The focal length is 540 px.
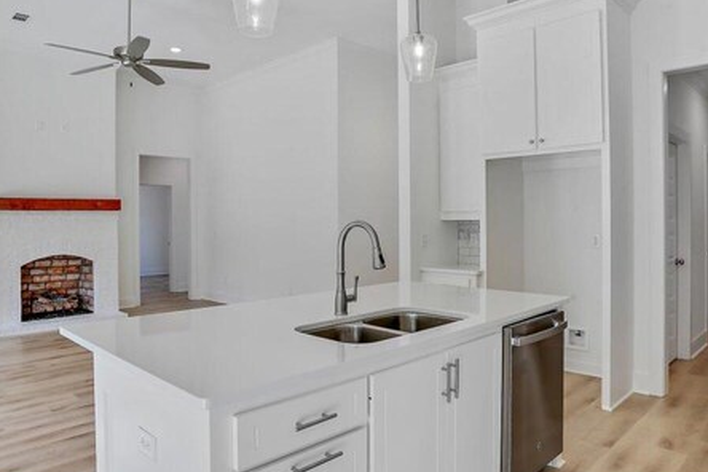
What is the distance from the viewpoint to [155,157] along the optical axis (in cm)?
874

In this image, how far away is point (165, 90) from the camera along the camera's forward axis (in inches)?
316

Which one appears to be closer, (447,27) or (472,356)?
(472,356)

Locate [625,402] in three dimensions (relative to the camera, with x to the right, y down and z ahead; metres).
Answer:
(1.85, 1.13, 3.74)

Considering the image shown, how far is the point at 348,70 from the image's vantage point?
618cm

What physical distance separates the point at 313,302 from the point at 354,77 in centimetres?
429

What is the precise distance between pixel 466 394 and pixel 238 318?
3.07 feet

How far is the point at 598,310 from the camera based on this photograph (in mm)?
4359

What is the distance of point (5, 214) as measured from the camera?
6.21 meters

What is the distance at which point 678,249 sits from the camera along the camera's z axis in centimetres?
491

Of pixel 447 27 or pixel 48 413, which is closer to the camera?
pixel 48 413

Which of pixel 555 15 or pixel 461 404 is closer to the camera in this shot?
pixel 461 404

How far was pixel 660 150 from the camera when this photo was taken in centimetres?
379

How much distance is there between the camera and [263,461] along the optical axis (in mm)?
1399

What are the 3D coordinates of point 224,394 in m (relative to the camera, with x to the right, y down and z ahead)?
(-0.30, 0.37, 1.28)

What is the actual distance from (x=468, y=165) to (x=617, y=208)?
49.5 inches

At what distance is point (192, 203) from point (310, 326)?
6818 mm

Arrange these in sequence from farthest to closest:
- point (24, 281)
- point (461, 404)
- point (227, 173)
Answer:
1. point (227, 173)
2. point (24, 281)
3. point (461, 404)

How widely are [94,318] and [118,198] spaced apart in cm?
160

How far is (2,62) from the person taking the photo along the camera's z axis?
620 cm

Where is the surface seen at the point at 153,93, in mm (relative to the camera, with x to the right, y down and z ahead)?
(-2938, -2099, 7889)

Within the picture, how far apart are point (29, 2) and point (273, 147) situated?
9.90 feet

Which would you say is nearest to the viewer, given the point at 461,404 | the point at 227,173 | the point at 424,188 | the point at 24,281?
the point at 461,404
